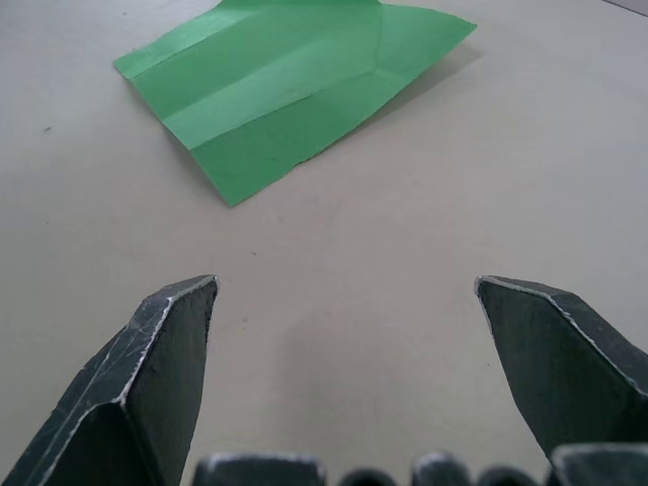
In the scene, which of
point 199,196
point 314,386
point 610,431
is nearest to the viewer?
point 610,431

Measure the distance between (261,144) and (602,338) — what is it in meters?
0.158

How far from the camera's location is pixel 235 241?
0.541 ft

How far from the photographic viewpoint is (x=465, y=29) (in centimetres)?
21.0

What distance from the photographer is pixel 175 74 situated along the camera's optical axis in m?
0.221

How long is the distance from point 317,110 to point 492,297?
0.441 ft

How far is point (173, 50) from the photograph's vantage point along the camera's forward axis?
23.4cm

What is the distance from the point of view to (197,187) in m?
0.183

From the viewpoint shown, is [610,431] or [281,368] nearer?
[610,431]

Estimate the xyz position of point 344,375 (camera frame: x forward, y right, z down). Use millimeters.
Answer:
(130, 7, 44)

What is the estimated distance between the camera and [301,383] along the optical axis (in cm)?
13.0

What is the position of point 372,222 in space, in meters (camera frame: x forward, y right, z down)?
(0.164, 0.020, -0.007)

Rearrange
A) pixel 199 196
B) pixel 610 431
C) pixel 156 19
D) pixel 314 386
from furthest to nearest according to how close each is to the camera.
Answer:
pixel 156 19 > pixel 199 196 > pixel 314 386 > pixel 610 431

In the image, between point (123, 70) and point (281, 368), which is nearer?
point (281, 368)

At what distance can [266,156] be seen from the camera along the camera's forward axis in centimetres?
18.5

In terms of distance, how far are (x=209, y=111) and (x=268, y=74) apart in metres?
0.040

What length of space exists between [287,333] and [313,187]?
0.068 m

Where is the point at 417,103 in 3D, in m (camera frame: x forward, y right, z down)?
(0.198, 0.047, -0.068)

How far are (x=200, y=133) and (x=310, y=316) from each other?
111 millimetres

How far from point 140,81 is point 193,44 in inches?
1.55

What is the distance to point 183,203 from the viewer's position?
0.179 metres

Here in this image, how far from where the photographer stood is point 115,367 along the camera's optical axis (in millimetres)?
61

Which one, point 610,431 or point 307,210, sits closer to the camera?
point 610,431
